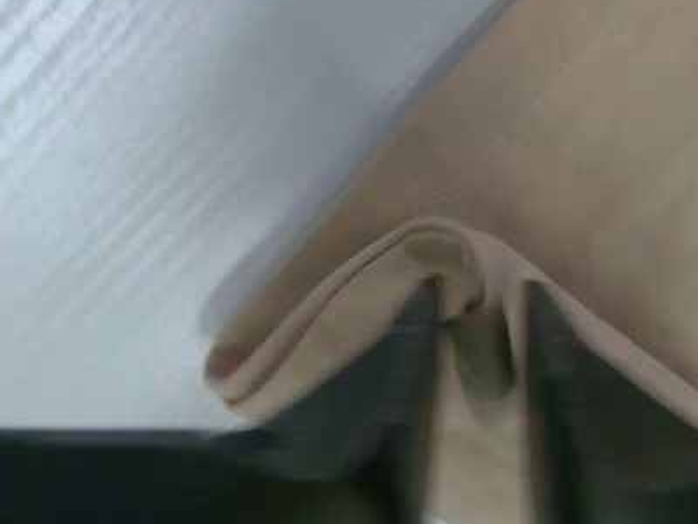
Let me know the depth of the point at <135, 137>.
16.7 centimetres
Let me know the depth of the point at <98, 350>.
18.5 centimetres
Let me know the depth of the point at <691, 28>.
17.3 centimetres
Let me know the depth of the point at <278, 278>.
18.4 centimetres
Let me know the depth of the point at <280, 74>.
16.5 centimetres
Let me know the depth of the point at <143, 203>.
17.3 centimetres
